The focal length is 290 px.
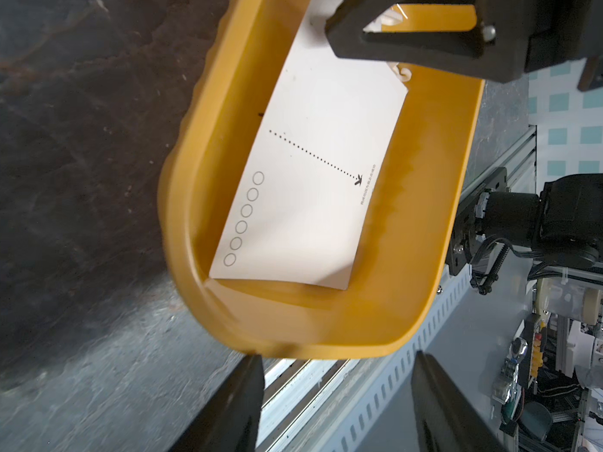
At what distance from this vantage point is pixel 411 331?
149 mm

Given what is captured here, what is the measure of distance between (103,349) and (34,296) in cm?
3.1

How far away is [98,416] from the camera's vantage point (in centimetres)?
13.3

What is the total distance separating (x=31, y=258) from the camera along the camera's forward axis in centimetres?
11.3

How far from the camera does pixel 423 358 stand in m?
0.09

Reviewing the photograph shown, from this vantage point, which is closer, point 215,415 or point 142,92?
point 215,415

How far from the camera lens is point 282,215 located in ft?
0.53

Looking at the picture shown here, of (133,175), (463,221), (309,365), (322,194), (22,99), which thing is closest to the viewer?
(22,99)

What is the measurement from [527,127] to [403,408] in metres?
0.50

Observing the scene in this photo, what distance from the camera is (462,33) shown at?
0.10 meters

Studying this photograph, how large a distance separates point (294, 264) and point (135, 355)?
0.08 m

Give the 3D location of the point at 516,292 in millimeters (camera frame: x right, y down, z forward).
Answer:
(420, 122, 524)

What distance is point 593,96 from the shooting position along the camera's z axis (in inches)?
16.99

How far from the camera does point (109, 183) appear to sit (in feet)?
0.40

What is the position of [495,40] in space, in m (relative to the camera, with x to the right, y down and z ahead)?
(0.070, -0.063, 0.093)

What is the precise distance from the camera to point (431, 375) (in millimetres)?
80

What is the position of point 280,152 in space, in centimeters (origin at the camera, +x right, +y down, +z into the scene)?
(-1.0, -3.7, 15.3)

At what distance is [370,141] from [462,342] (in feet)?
1.06

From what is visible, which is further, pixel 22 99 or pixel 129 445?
pixel 129 445

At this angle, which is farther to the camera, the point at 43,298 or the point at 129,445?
the point at 129,445

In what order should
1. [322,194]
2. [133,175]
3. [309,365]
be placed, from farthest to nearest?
[309,365] > [322,194] > [133,175]

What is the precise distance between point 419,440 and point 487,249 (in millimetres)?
337

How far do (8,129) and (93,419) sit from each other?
0.11 meters
